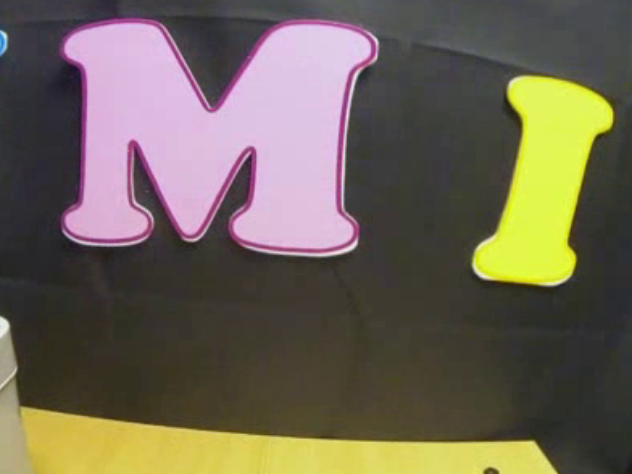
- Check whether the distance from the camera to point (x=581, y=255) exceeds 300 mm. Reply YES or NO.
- YES.
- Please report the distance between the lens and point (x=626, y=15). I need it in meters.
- It's roughly 0.55 m from the lens.
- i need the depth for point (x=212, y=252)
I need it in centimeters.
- Estimated at 61 cm.
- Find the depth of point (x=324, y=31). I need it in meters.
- Roughly 0.54 m.
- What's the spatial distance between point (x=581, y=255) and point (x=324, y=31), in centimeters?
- Roughly 46 cm.
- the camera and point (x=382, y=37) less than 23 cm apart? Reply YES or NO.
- NO.
